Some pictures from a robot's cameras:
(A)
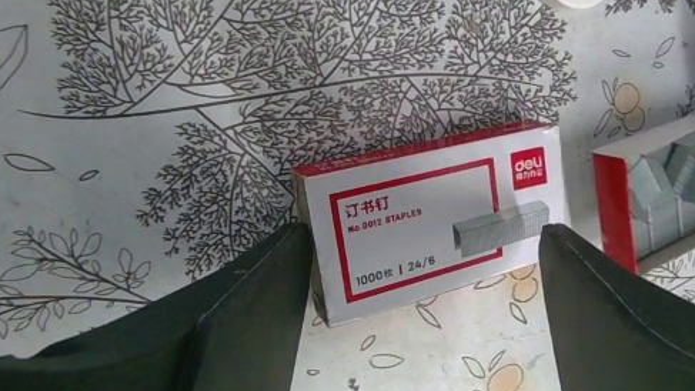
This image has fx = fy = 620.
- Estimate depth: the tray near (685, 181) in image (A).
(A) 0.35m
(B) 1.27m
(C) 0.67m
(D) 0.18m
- (D)
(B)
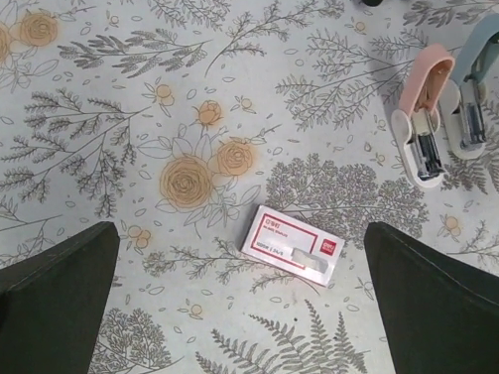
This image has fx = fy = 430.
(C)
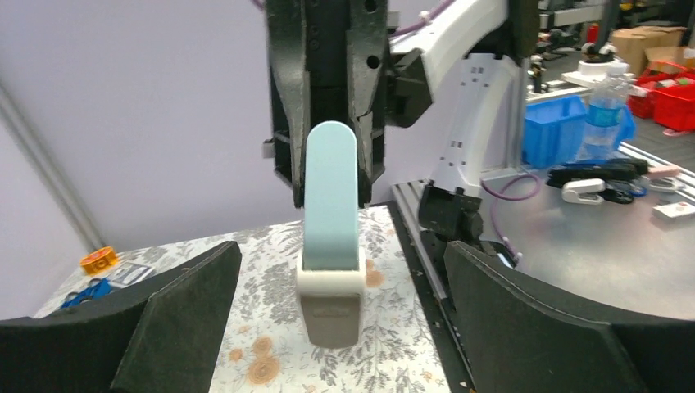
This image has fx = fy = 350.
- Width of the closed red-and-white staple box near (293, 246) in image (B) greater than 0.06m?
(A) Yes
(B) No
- (B)
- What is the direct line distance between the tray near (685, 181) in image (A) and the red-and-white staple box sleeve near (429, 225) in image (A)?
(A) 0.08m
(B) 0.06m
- (A)
